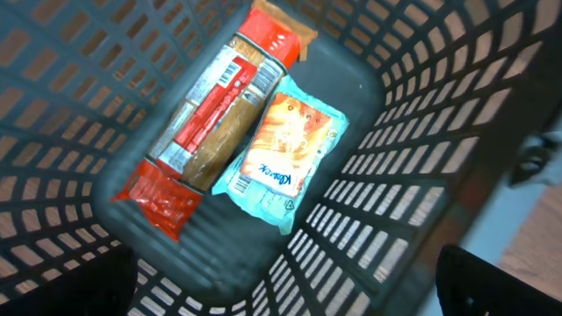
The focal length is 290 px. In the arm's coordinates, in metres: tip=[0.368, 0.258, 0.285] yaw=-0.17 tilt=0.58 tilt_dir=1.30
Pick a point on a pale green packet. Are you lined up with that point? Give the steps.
Pale green packet: pixel (268, 205)
Where the gripper would land: (268, 218)
Gap right in the picture: about 0.000 m
Gap up in the picture: about 0.011 m
Picture right, in the arm's axes = (cos(yaw), sin(yaw)) = (cos(-0.17), sin(-0.17)) = (0.986, -0.169)
Picture up, in the arm's axes = (-sin(yaw), cos(yaw)) = (0.169, 0.986)
Move = gap right * picture right + gap up * picture up = 0.000 * (0.986, -0.169) + 0.011 * (0.169, 0.986) = (0.002, 0.011) m
Target = tip + move = (0.368, 0.258) + (0.002, 0.011) = (0.370, 0.269) m
Length of the move = sqrt(0.002^2 + 0.011^2) = 0.011 m
Lined up (within 0.02 m)? 0.011 < 0.02, so yes
